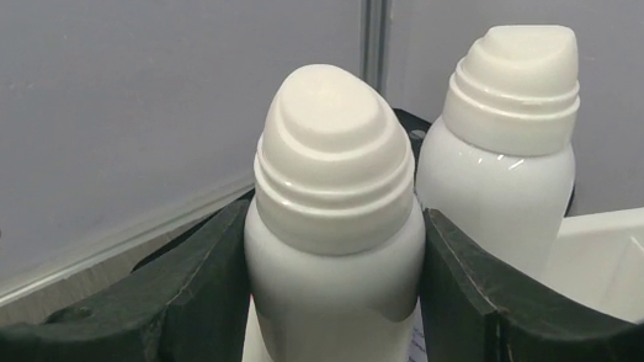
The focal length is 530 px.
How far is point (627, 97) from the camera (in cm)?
49.6
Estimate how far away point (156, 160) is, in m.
0.625
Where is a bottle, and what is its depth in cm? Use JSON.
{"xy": [335, 222], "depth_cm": 10.2}
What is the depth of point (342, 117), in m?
0.101
